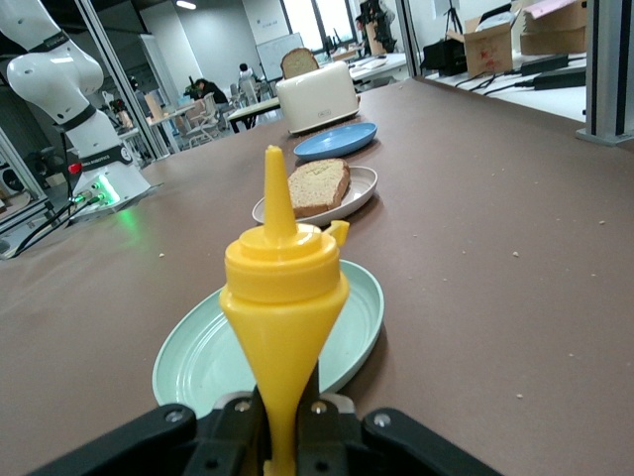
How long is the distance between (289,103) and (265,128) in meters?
0.428

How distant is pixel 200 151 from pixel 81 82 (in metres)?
0.581

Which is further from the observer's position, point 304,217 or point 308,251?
point 304,217

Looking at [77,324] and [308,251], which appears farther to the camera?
[77,324]

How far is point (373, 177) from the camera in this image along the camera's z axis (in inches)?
22.60

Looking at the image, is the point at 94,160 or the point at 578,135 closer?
the point at 578,135

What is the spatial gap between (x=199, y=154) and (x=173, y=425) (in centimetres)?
146.2

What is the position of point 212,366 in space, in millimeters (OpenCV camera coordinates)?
(-91, 107, 324)

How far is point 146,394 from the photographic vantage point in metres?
0.328

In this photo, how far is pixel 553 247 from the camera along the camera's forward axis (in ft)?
1.115

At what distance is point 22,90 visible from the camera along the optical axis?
0.863 metres

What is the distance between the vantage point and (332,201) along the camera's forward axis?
54.0 centimetres

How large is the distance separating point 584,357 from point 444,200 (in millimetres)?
280

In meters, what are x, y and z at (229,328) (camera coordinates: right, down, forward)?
(-0.086, 0.085, 0.365)

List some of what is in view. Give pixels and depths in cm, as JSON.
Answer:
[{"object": "bottle", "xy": [282, 288], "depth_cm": 11.8}]

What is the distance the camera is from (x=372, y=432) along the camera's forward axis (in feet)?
0.343

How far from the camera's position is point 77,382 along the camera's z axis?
0.374 m

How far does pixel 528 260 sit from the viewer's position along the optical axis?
33.5 centimetres
